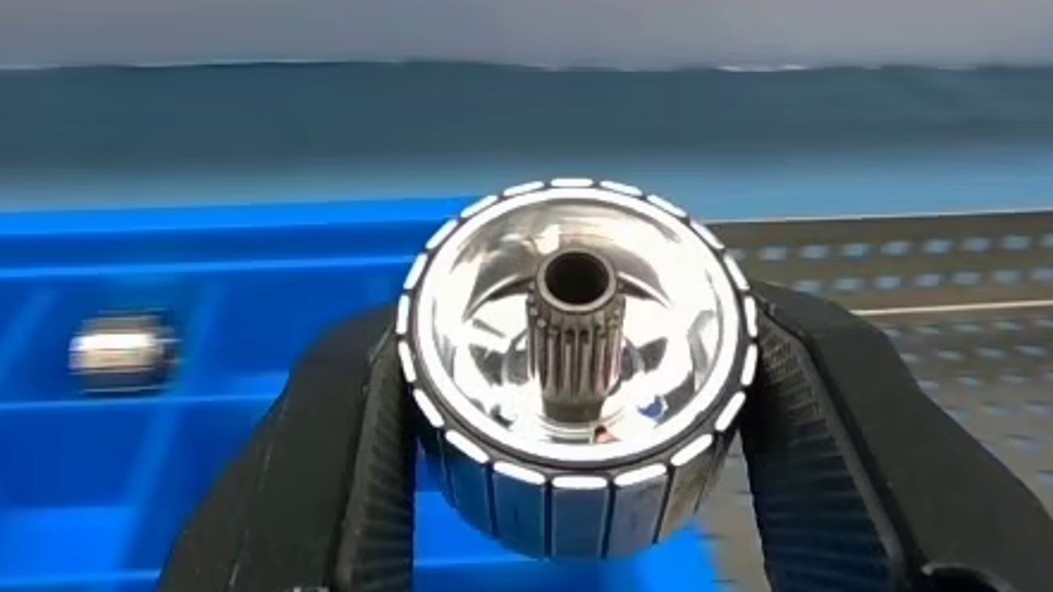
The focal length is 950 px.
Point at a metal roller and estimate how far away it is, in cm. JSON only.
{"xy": [579, 361], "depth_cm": 8.1}
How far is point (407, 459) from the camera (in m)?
0.09
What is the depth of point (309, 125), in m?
0.46
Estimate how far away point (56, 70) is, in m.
0.53
